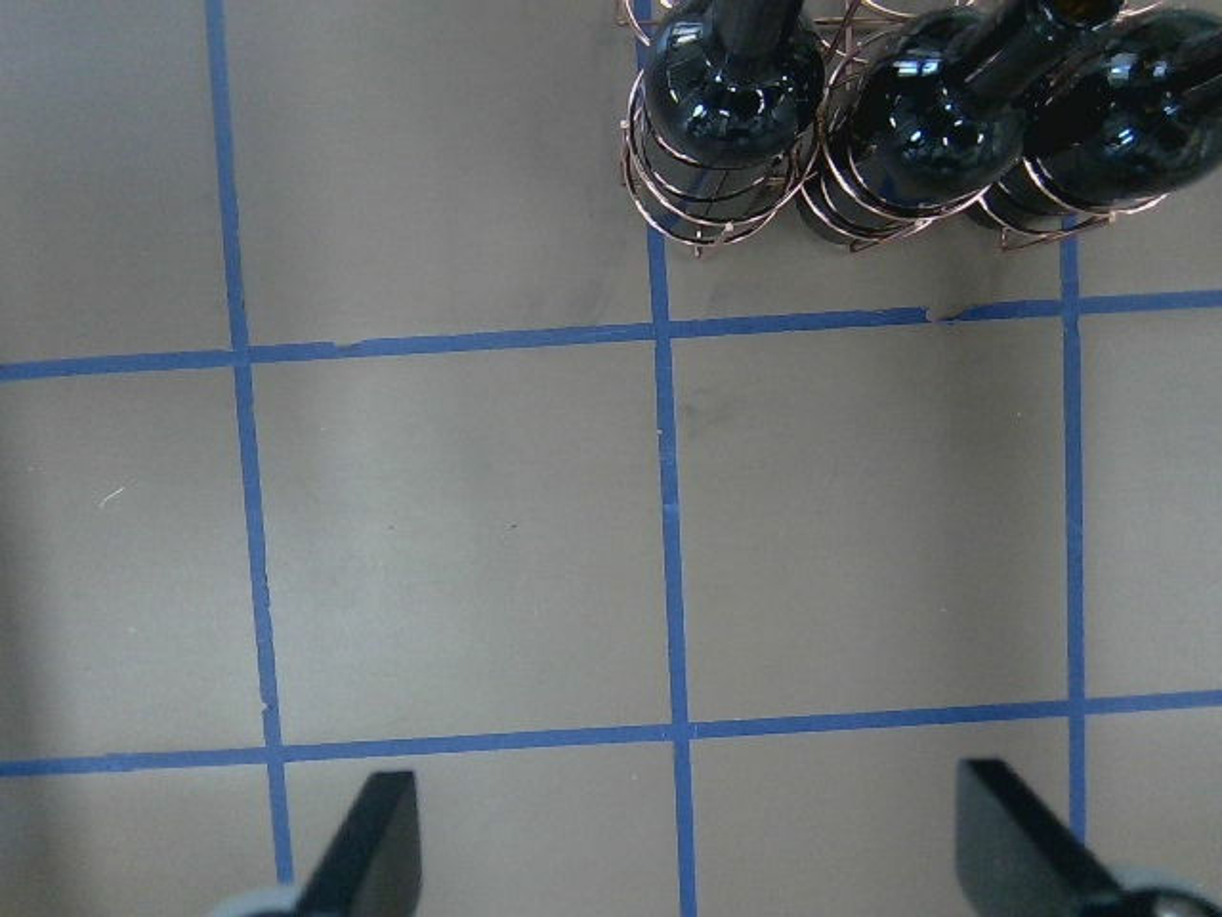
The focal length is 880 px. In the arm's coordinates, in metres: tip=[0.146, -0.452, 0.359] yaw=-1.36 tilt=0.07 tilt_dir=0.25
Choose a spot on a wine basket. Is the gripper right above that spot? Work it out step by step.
Wine basket: pixel (841, 201)
Going straight down, the gripper lands at: (639, 542)
Offset right in the picture ≈ 0.098 m
Offset up in the picture ≈ 0.175 m
Picture right, in the arm's axes = (cos(yaw), sin(yaw)) = (cos(-1.36), sin(-1.36)) = (0.209, -0.978)
Picture up, in the arm's axes = (-sin(yaw), cos(yaw)) = (0.978, 0.209)
Move = offset right × picture right + offset up × picture up = 0.098 × (0.209, -0.978) + 0.175 × (0.978, 0.209) = (0.192, -0.059) m
New position = tip + move = (0.146, -0.452) + (0.192, -0.059) = (0.338, -0.511) m
Length of the move = √(0.192² + (-0.059)²) = 0.201 m
Lined up (within 0.02 m)? 0.201 ≥ 0.02, so no
